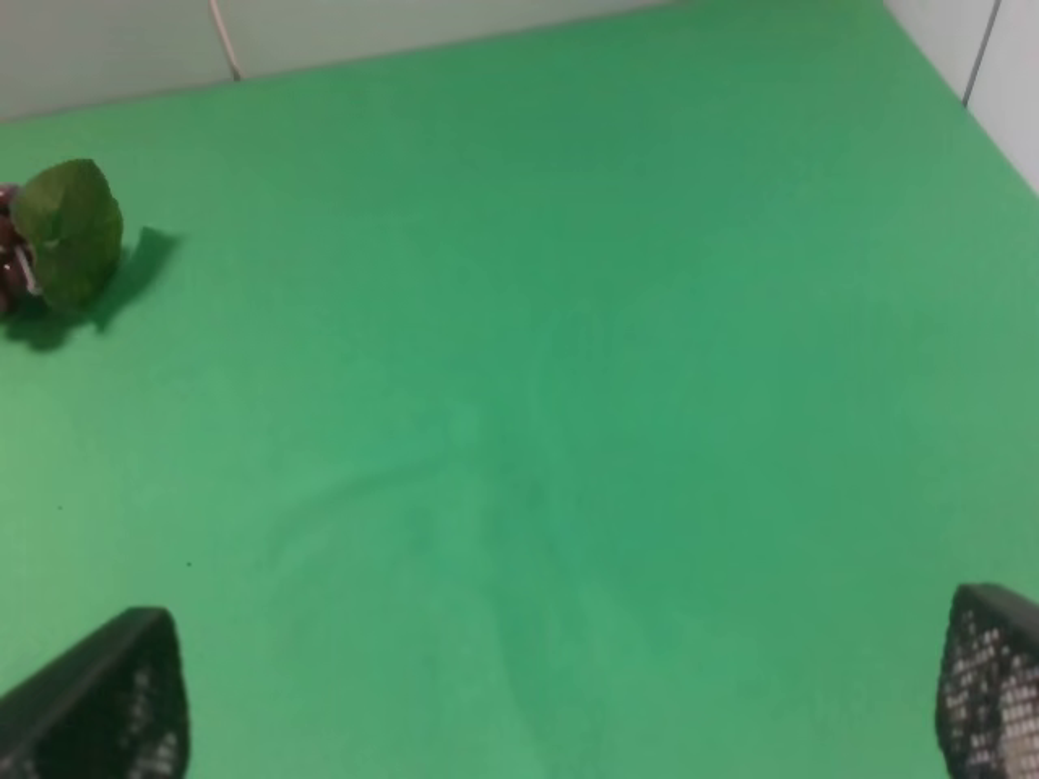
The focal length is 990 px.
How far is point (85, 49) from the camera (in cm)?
61.0
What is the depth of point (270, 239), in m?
0.550
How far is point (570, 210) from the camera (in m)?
0.545
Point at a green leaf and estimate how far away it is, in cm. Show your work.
Position in the image: (70, 229)
Edge pixels: (54, 166), (89, 303)
Apparent size = √((89 − 54)² + (303 − 166)²) = 141 px
Actual size ≈ 6.9 cm
Distance from the camera = focal length × actual size / apparent size = 990 × 6.9 / 141 = 48.4 cm
